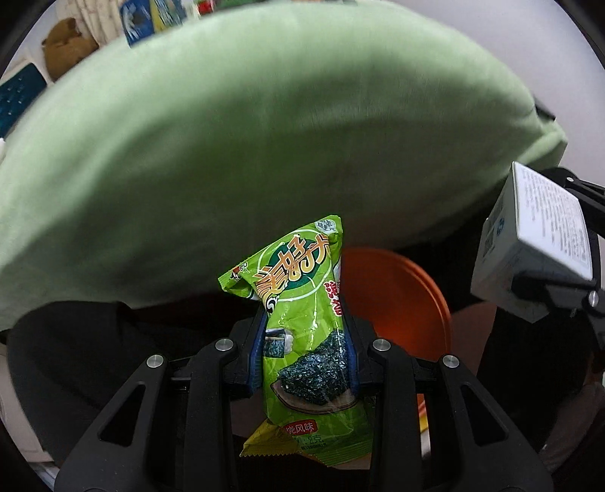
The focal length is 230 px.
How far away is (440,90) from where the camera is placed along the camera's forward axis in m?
0.114

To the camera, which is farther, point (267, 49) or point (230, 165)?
point (230, 165)

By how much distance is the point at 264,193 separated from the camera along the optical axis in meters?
0.154

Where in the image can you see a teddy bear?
(68, 49)

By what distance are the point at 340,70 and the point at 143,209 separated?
14.7cm

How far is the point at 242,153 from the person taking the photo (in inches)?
4.87

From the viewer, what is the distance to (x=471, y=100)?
0.121 meters

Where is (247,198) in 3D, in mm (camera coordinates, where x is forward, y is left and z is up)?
(153, 39, 33)

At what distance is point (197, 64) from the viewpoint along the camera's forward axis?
3.30 inches

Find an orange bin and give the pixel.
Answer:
[397,302]

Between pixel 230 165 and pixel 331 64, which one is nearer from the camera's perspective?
pixel 331 64

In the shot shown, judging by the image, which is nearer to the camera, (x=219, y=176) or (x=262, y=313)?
(x=262, y=313)

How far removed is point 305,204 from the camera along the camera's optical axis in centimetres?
17.4

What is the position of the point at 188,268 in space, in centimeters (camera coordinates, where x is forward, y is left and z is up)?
(19.6, 10.7, -2.0)

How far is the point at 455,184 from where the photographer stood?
0.201 m

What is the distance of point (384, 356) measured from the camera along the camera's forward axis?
7.0cm

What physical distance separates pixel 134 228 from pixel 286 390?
0.146 meters

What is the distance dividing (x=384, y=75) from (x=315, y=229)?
10.1cm

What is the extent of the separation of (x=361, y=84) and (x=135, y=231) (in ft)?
0.582

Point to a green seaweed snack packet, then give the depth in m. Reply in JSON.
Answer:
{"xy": [302, 322], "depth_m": 0.090}
